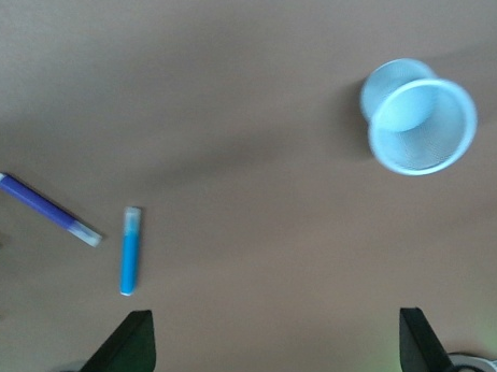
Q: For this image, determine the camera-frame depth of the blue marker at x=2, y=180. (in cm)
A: 47.0
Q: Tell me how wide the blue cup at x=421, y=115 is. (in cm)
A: 8.8
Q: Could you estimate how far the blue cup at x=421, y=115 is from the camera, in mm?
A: 447
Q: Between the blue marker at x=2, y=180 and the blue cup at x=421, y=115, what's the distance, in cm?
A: 47.5
